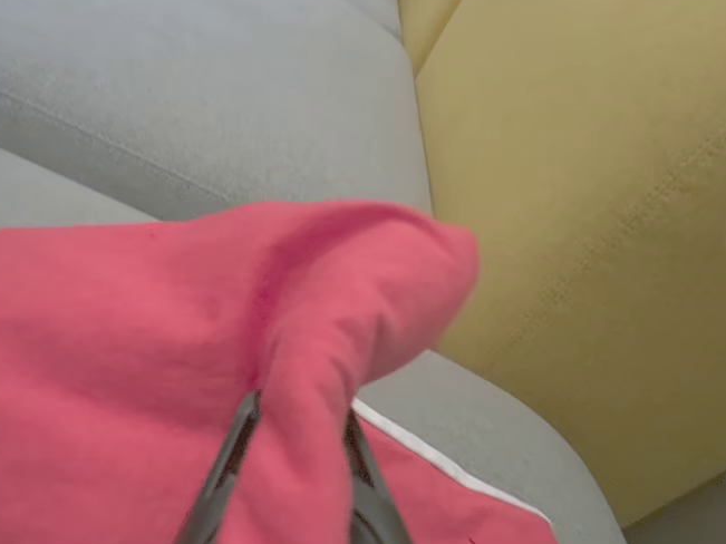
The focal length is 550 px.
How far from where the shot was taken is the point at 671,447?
0.53 meters

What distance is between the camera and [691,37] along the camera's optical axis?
0.48 meters

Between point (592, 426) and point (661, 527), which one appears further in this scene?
point (661, 527)

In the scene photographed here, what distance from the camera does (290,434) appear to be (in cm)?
7.5

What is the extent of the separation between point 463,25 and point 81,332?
4.105 ft

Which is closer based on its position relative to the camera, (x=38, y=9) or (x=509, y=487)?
(x=509, y=487)

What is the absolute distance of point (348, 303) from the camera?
92 mm

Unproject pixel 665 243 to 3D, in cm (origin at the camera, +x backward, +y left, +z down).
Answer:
(-43.5, -21.7, -1.8)

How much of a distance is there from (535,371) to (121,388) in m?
0.45

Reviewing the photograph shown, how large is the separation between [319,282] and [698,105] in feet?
1.39

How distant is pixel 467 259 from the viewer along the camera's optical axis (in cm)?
12.6

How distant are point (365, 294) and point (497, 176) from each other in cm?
56.8

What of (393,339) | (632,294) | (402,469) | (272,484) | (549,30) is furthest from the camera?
(549,30)

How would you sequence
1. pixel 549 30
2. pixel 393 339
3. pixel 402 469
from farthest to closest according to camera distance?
1. pixel 549 30
2. pixel 402 469
3. pixel 393 339

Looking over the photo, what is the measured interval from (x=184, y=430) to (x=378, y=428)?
130 mm

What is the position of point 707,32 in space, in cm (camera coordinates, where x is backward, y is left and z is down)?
(-46.9, -25.4, -17.5)

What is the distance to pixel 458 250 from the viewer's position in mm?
124

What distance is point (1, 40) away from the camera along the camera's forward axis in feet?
1.47

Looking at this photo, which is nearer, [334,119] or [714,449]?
[714,449]

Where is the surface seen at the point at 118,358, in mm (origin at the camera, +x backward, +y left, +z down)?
(-99, 47, 16)

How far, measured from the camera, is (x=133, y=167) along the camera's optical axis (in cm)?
44.8

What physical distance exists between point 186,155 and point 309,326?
421 mm

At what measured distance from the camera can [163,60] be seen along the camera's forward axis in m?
0.54
